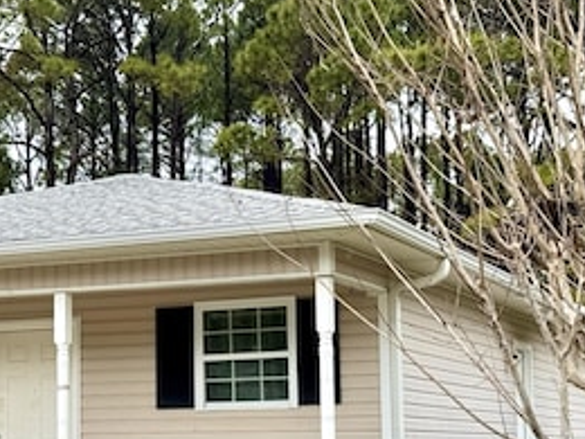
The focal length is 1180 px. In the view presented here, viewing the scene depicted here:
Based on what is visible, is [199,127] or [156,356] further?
[199,127]

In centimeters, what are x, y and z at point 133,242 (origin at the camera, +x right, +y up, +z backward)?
(-112, -16, -824)

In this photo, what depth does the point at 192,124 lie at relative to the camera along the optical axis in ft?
77.8

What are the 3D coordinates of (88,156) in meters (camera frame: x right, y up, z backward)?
(-4.15, 1.28, -23.89)

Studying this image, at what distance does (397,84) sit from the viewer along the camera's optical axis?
3191 mm

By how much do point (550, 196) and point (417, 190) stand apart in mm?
328

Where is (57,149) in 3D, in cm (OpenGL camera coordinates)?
(-480, 143, -2390)

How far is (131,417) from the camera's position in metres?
9.62

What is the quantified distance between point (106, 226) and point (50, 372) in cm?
194

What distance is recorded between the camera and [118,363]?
973cm

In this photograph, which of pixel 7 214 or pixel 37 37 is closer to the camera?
pixel 7 214

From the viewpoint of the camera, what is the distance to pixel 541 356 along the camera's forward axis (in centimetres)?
1385

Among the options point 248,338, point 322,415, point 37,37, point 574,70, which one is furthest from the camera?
point 37,37

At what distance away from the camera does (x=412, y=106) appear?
381 cm

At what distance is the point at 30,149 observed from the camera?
24005mm

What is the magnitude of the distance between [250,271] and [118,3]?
15.2 m

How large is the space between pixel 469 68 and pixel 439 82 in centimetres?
22

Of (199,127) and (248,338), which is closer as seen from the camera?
(248,338)

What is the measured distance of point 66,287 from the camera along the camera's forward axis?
28.6 feet

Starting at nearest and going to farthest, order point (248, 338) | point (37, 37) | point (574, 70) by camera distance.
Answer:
point (574, 70)
point (248, 338)
point (37, 37)

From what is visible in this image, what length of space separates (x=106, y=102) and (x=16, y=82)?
1.90 meters

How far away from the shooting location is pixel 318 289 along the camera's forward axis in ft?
26.0

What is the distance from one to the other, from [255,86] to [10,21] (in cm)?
488
